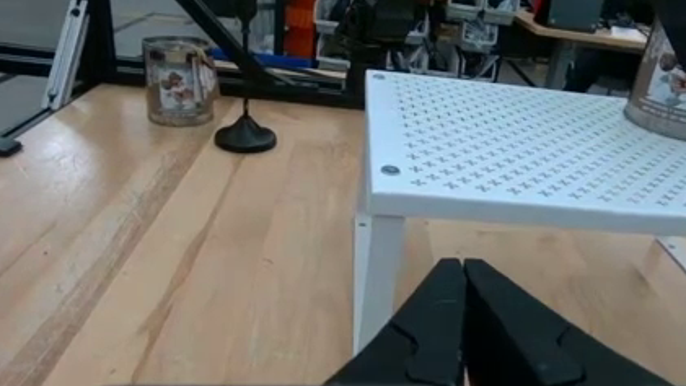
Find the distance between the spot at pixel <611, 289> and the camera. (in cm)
42.8 centimetres
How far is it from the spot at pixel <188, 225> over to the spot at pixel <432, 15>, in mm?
2169 millimetres
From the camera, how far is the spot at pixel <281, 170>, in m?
0.581 metres
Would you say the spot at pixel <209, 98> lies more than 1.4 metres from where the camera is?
Nope
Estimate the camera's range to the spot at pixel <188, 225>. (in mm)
473 millimetres
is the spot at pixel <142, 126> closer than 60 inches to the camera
Yep
